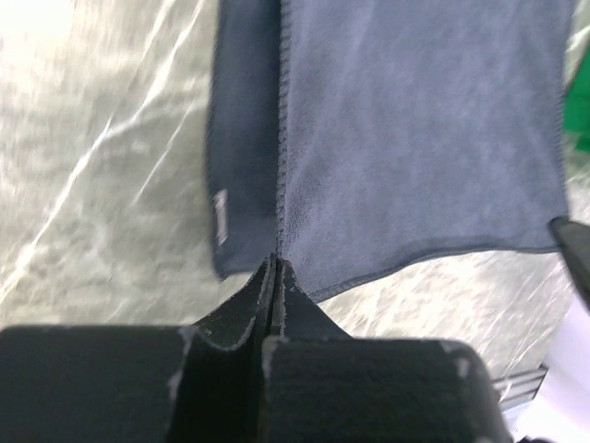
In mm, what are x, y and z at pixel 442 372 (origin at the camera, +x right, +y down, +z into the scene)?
(13, 13, 31)

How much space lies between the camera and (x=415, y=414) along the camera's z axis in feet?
0.096

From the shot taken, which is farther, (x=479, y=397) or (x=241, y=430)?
(x=241, y=430)

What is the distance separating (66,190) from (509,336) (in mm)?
587

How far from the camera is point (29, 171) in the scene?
16.2cm

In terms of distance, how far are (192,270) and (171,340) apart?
196 mm

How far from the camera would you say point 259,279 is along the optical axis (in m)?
0.116

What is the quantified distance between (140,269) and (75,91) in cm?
9.7

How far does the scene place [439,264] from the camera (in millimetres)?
364

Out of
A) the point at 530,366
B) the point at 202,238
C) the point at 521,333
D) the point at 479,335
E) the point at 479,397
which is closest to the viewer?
the point at 479,397

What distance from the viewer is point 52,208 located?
17.1 centimetres

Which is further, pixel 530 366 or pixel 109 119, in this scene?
pixel 530 366

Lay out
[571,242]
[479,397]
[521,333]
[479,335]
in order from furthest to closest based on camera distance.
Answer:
[521,333]
[479,335]
[571,242]
[479,397]

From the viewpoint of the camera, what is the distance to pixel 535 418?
0.693 metres

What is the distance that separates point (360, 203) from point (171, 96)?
0.377 ft

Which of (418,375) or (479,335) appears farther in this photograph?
(479,335)

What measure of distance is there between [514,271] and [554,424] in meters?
0.424

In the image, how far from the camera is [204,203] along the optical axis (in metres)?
0.211

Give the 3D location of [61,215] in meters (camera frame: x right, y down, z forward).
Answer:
(-0.114, -0.003, 0.174)

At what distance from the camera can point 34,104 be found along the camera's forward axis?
0.508 ft

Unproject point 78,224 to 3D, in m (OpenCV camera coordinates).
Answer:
(-0.109, 0.001, 0.180)

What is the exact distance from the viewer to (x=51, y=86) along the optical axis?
0.512 feet

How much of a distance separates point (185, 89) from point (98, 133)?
4.8 cm
